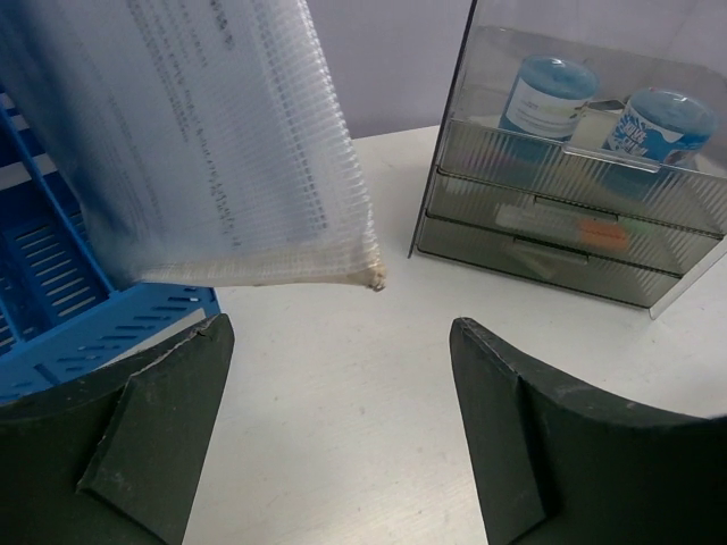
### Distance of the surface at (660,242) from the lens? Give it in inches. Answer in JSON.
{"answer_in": 14.9}

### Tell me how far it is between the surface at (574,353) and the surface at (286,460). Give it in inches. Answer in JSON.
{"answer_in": 10.6}

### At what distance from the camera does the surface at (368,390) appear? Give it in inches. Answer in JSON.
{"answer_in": 14.5}

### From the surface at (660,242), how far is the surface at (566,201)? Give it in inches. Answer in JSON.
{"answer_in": 3.5}

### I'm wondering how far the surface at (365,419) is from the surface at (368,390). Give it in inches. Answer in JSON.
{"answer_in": 1.0}

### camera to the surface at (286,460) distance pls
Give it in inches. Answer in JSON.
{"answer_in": 12.9}

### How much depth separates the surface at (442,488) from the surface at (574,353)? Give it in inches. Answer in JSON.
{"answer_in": 3.2}

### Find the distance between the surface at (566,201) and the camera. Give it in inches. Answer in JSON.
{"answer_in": 14.7}

